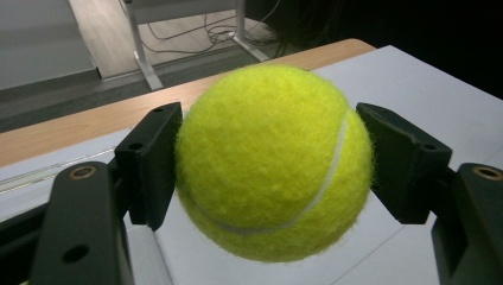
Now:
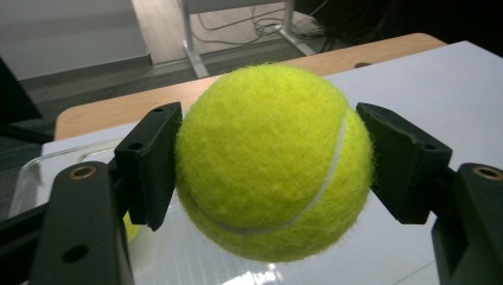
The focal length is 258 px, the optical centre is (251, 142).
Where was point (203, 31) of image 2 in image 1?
[155, 41]
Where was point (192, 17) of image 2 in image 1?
[141, 27]
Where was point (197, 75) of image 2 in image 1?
[151, 87]
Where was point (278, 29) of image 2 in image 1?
[231, 36]
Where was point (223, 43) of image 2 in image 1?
[177, 52]
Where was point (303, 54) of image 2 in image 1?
[257, 59]
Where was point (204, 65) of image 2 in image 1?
[158, 77]
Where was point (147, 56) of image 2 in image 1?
[95, 69]
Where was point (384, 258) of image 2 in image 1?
[317, 265]
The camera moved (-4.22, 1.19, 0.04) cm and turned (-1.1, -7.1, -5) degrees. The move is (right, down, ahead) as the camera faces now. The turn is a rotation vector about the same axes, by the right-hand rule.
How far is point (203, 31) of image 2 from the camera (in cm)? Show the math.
In image 1: (155, 41)
Lens distortion: small
With the camera's turn undone = (155, 41) rotated by (1.1, 7.1, 5) degrees = (198, 32)
Shift in x = 198 - 203 = -5 px, too small to triangulate
Depth ≈ 209.1 cm
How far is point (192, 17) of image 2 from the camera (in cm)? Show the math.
In image 1: (141, 27)
Lens distortion: small
With the camera's turn undone = (141, 27) rotated by (1.1, 7.1, 5) degrees = (186, 18)
Shift in x = 186 - 192 = -6 px, too small to triangulate
Depth ≈ 227.0 cm
